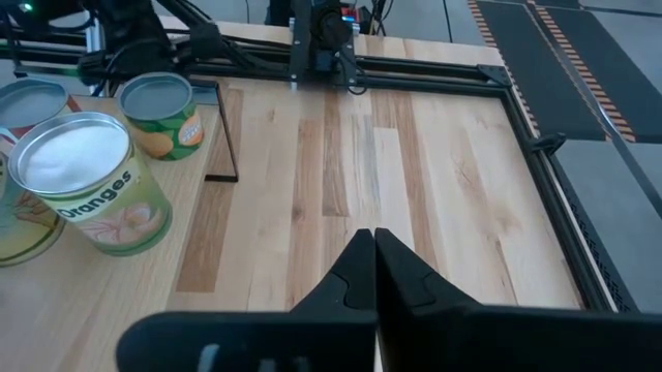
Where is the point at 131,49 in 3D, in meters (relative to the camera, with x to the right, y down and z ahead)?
(-0.239, -0.166, 0.393)

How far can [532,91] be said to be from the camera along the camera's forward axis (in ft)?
7.32

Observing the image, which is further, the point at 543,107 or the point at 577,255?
the point at 543,107

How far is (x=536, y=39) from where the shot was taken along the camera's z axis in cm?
262.0

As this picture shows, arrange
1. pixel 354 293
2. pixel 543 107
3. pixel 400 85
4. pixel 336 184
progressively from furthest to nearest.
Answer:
pixel 543 107 > pixel 400 85 > pixel 336 184 > pixel 354 293

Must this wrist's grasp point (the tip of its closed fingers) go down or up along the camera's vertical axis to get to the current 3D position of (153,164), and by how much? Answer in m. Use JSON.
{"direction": "up", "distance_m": 0.043}

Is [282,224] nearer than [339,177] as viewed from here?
Yes

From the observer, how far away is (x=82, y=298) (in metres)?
0.26

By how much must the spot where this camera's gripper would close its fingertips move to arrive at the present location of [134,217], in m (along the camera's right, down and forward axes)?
(-0.161, 0.003, 0.144)

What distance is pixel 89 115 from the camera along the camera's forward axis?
238mm

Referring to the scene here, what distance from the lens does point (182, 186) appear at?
0.33 m

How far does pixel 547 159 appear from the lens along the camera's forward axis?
1.936 ft

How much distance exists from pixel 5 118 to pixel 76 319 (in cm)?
18.2

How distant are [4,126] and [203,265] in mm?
241

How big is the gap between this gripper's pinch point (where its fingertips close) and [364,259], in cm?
2.8

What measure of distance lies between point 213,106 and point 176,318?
388 mm

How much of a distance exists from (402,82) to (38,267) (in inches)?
24.12

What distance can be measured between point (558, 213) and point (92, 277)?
604 millimetres

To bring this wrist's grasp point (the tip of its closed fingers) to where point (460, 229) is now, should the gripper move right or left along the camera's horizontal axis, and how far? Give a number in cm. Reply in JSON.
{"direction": "right", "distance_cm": 18.0}

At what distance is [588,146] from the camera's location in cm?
198.5

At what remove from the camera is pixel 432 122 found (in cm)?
63.1

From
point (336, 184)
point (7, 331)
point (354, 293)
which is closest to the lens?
point (354, 293)

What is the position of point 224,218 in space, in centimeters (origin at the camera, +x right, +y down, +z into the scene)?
(-15.4, 4.1, 47.4)

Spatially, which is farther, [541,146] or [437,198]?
[541,146]

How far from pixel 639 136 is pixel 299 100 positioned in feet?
8.11

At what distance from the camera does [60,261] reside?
10.73 inches

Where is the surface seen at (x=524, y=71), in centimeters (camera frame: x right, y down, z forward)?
(135.0, -83.3, 235.6)
